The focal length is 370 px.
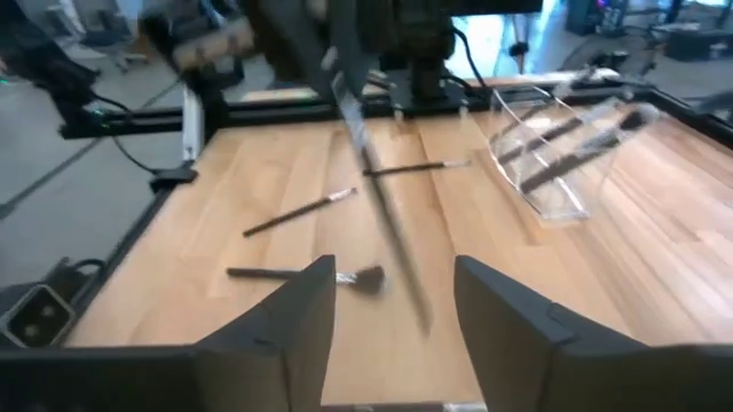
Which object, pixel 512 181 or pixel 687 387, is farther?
pixel 512 181

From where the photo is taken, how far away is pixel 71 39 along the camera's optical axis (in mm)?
3621

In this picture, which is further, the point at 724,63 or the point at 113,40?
the point at 113,40

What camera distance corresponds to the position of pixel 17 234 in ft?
5.90

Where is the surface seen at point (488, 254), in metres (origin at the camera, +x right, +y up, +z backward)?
(0.117, -0.043, -0.345)

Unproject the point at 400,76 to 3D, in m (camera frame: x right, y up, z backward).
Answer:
(0.070, 0.250, -0.699)

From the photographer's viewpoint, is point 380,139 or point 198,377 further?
point 380,139

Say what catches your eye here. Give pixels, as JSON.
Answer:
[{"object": "blurred dark stick", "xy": [395, 235]}]

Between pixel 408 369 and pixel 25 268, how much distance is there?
1996 mm

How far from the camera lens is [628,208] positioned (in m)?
0.39

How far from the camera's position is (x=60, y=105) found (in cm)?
60.6

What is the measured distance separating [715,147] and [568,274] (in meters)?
0.34

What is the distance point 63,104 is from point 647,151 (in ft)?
2.88

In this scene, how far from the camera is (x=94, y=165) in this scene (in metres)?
2.34

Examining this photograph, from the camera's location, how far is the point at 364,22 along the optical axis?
0.20 m

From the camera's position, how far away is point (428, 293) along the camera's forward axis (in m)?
0.31

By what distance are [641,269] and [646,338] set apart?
2.99 inches

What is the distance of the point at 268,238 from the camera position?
1.261 ft
